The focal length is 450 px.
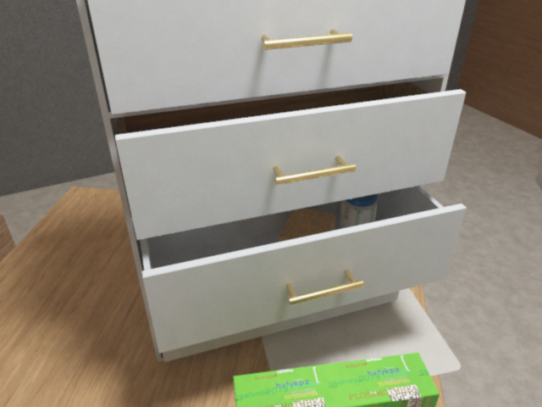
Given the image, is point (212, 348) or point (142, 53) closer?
point (142, 53)

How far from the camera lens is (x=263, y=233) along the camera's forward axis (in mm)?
854

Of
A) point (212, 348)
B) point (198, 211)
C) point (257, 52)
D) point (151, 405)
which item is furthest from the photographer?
point (212, 348)

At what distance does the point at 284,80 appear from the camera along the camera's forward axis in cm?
58.5

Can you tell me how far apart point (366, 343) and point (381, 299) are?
0.10 meters

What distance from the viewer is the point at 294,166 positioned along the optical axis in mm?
608

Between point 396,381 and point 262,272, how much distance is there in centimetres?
22.2

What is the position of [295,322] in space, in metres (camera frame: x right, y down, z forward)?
(0.048, 0.229, 0.863)

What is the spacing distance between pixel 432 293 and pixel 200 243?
172.5cm

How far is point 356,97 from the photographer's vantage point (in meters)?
0.83

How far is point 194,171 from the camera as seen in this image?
22.17 inches

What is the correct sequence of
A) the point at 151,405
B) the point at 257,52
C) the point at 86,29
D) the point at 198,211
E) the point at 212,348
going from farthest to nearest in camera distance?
1. the point at 212,348
2. the point at 151,405
3. the point at 198,211
4. the point at 257,52
5. the point at 86,29

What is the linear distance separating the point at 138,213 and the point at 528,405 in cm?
181.6

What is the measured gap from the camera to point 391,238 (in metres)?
0.66

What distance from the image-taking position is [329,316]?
0.89 metres

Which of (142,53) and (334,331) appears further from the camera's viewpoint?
(334,331)

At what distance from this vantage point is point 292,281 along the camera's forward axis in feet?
2.10

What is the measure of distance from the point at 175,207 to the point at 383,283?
1.144ft

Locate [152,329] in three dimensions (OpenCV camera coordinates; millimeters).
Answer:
(-203, 215, 767)

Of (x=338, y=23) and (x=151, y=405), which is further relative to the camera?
(x=151, y=405)

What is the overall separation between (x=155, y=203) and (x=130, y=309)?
1.434 feet

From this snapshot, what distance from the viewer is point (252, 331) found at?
837mm

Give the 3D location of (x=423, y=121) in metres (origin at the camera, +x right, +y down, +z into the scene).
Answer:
(0.216, -0.116, 0.637)
